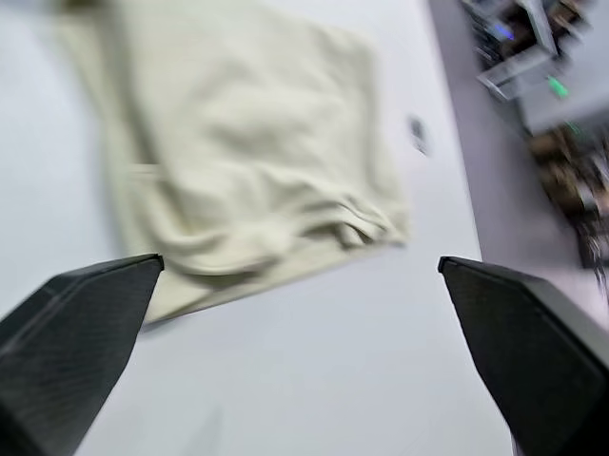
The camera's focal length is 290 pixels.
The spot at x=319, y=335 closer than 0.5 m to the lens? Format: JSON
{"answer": true}
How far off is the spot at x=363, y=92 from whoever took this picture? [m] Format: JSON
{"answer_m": 0.334}
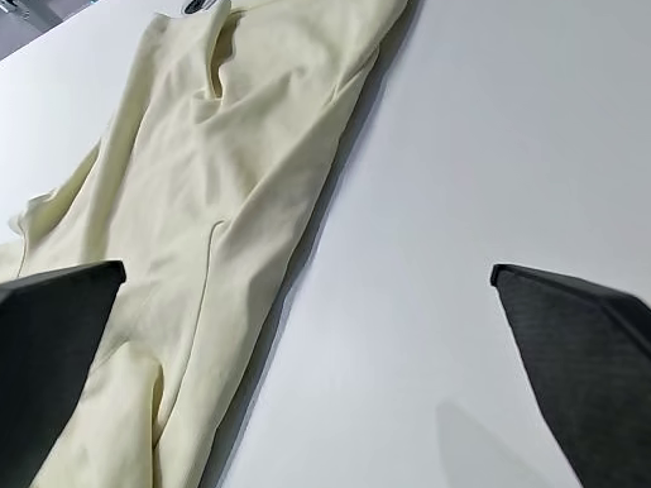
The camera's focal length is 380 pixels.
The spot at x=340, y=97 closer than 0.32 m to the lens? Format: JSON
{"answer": true}
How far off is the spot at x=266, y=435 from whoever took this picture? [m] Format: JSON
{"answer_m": 0.160}
